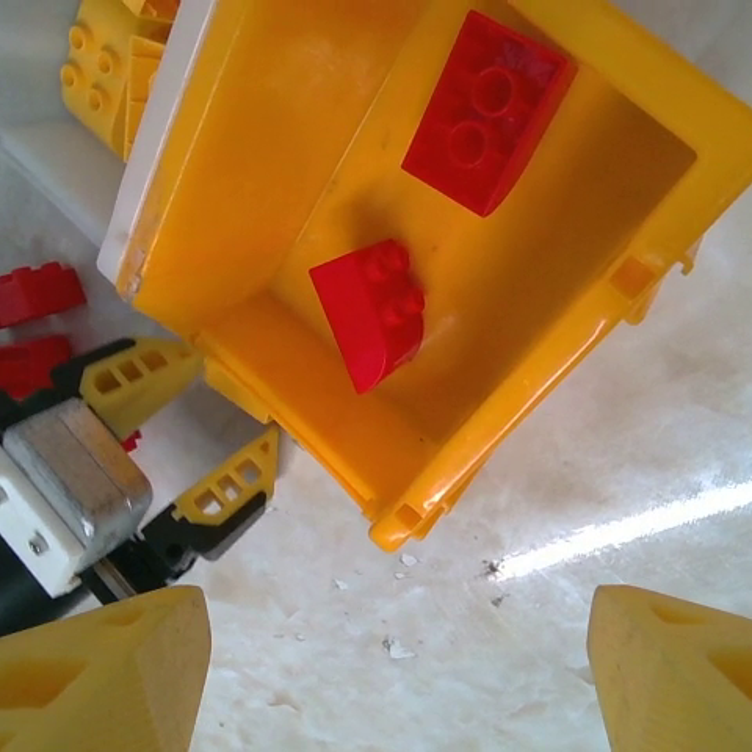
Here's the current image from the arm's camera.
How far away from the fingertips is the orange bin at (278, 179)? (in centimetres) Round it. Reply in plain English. The orange bin at (278, 179) sits 16 cm from the gripper's fingertips.
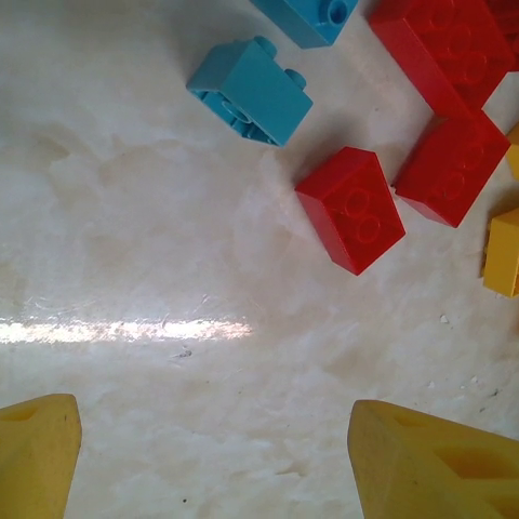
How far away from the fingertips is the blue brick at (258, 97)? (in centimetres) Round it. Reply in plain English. The blue brick at (258, 97) sits 10 cm from the gripper's fingertips.
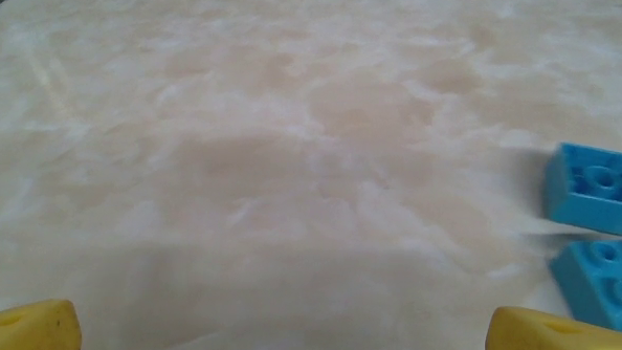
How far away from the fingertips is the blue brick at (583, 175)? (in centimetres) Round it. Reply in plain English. The blue brick at (583, 175) sits 16 cm from the gripper's fingertips.
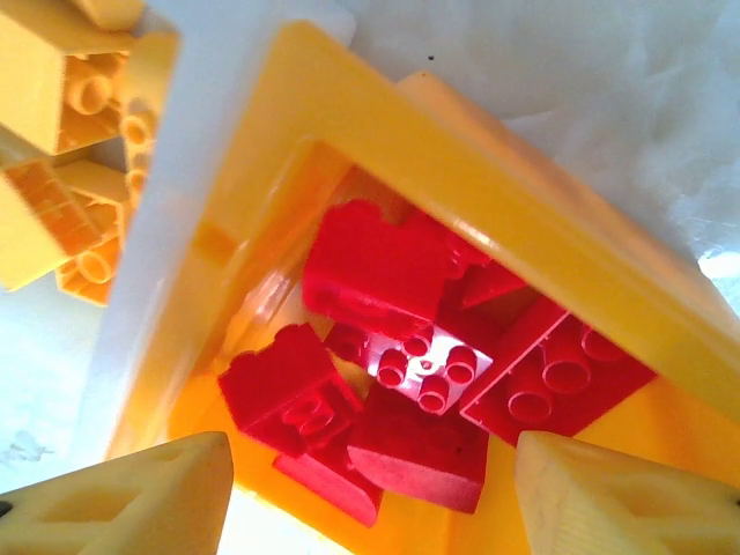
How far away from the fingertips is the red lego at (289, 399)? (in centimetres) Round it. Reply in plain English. The red lego at (289, 399) sits 4 cm from the gripper's fingertips.
